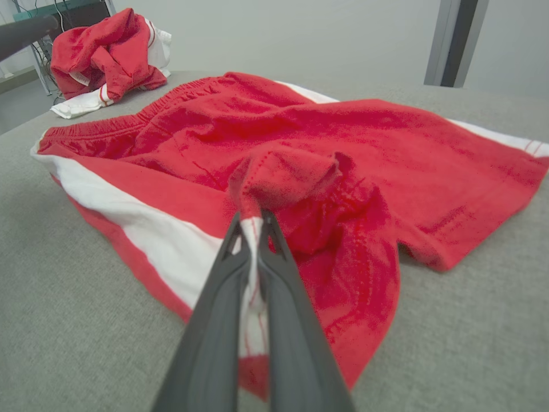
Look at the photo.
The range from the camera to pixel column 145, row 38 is 44.7 cm.
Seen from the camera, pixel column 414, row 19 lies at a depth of 59.3 cm.
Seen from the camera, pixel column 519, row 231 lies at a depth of 16.0 cm.
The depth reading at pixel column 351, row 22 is 65.0 cm.
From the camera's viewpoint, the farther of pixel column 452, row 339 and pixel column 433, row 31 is pixel column 433, row 31.
